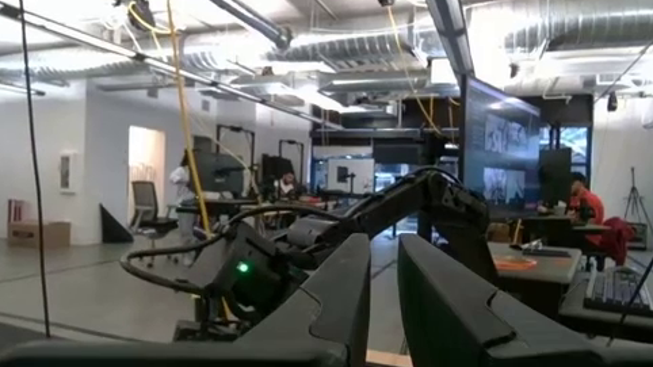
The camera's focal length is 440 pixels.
how far away is point (80, 102) from the camera in this shot
(in meters) Answer: Looks like 6.20 m.
Give me the range from the camera to point (314, 11). (in meters) Answer: It's roughly 4.36 m from the lens.
Is point (264, 114) nearer than 4 m to the camera or not? Answer: no
Tell me the distance from the viewpoint to point (397, 62). (in meters) Answer: 4.63 m, roughly.
Is point (103, 87) nearer than 3 m to the camera or not? Answer: no
Depth of point (201, 94) from the viewer in meters? Answer: The camera is 6.01 m from point (201, 94).
Any idea how far point (314, 11) is from point (610, 150) in meters? Answer: Roughly 3.85 m.
What's the range from the camera to point (610, 150) in meters? Answer: It's 5.12 m away.
